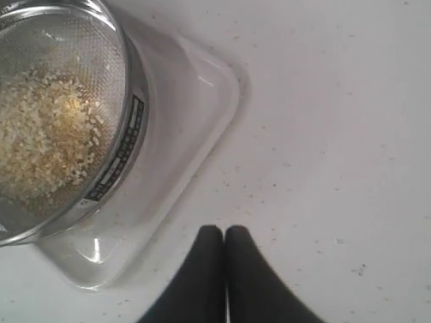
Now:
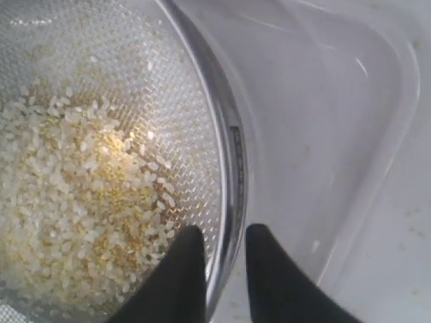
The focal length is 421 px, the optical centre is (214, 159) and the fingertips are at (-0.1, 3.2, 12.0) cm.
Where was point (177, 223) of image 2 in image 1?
[97, 155]
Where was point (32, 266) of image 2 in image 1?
[2, 162]
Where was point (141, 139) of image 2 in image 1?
[91, 105]
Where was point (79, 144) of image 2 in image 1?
[54, 99]
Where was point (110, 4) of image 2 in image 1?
[96, 32]
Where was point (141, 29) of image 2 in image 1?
[109, 48]
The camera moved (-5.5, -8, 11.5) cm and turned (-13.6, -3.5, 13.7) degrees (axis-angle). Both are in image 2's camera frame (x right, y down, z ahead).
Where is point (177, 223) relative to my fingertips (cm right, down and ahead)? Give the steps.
Same point in image 1: (97, 155)
Lens distortion: small
Without the rotation = (97, 155) rotated by (13.6, 3.5, -13.7) degrees = (112, 80)
Parallax in y = 80 − 223 = -143 px
Pixels from centre = 80 − 159 = -79 px
Depth = (focal length × move down − pixels from centre × move ahead) ÷ parallax = (421 × (-8) − (-79) × 11.5) ÷ (-143) = (-3368 − (-908.5)) ÷ (-143) = -2459.5 ÷ (-143) = 17.2 cm
Right of the camera = (x − centre x) × depth ÷ focal length = (177 − 214) × 17.2 ÷ 421 = -1.5 cm
Down from the camera = (y − centre y) × depth ÷ focal length = (223 − 159) × 17.2 ÷ 421 = 2.6 cm
From the fingertips = (right, down, depth) − fingertips = (-1.5, 2.6, 17.2) − (-0.1, 3.2, 12.0) = (-1.4, -0.6, 5.2) cm
If I closed now, would that point be between the fingertips? no
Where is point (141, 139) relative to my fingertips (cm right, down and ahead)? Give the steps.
Same point in image 1: (91, 105)
Lens distortion: small
Without the rotation = (91, 105) rotated by (13.6, 3.5, -13.7) degrees = (91, 31)
Parallax in y = 31 − 139 = -108 px
Pixels from centre = 31 − 159 = -128 px
Depth = (focal length × move down − pixels from centre × move ahead) ÷ parallax = (421 × (-8) − (-128) × 11.5) ÷ (-108) = (-3368 − (-1472)) ÷ (-108) = -1896 ÷ (-108) = 17.6 cm
Right of the camera = (x − centre x) × depth ÷ focal length = (141 − 214) × 17.6 ÷ 421 = -3.1 cm
Down from the camera = (y − centre y) × depth ÷ focal length = (139 − 159) × 17.6 ÷ 421 = -0.8 cm
From the fingertips = (right, down, depth) − fingertips = (-3.1, -0.8, 17.6) − (-0.1, 3.2, 12.0) = (-3.0, -4.0, 5.6) cm
If I closed now, would that point be between the fingertips? no
